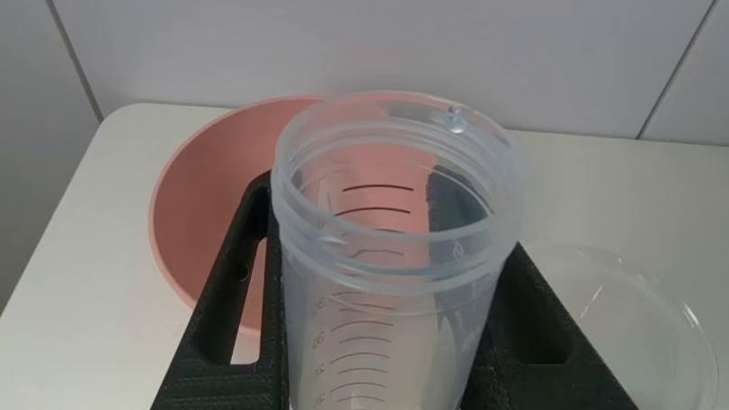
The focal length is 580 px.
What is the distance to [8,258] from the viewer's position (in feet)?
2.12

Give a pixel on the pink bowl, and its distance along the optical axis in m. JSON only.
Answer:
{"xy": [200, 210], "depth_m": 0.322}

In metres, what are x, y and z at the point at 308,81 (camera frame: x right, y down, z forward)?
(-0.040, -0.086, 0.403)

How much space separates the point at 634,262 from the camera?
362 millimetres

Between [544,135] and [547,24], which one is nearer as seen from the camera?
[547,24]

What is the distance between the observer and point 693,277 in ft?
1.17

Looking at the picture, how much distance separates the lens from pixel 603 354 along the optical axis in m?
0.33

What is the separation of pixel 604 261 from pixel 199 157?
9.75 inches

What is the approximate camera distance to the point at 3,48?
0.39m

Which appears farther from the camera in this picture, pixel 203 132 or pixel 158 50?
pixel 158 50

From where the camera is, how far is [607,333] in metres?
0.33

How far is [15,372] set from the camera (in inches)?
12.04

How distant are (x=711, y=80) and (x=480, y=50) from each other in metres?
0.14

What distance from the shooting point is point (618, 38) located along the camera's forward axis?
0.36 m

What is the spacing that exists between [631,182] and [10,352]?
1.315ft

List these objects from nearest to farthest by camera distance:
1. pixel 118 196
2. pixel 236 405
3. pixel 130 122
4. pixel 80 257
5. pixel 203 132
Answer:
pixel 236 405 → pixel 203 132 → pixel 80 257 → pixel 118 196 → pixel 130 122

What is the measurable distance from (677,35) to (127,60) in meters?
0.35

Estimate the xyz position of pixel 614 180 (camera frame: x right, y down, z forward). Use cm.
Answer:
(16.5, -1.6, 40.1)

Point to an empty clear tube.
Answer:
[394,245]
